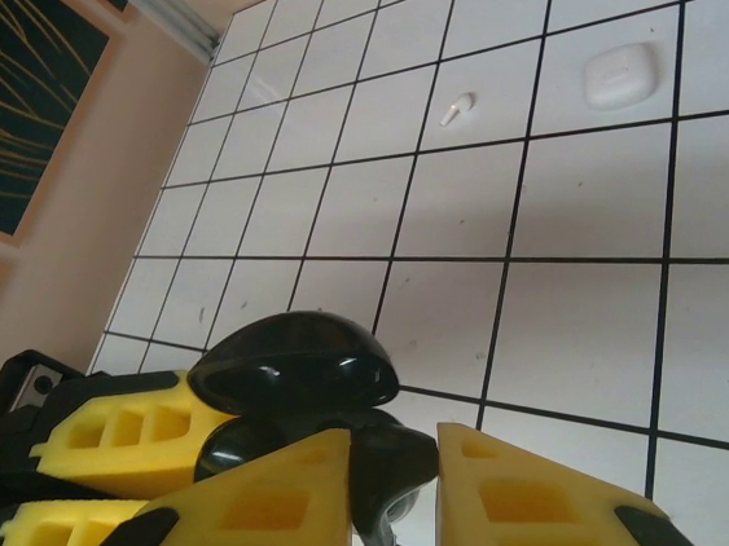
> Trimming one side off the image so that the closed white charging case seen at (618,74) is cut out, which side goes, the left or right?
right
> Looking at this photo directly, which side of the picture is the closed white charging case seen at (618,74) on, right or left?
right
